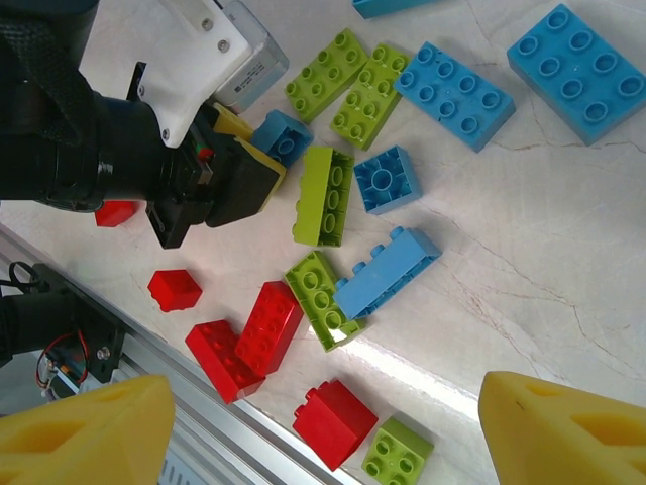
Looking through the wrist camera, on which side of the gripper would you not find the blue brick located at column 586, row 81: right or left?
left
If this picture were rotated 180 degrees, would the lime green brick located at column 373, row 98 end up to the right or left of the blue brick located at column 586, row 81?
right
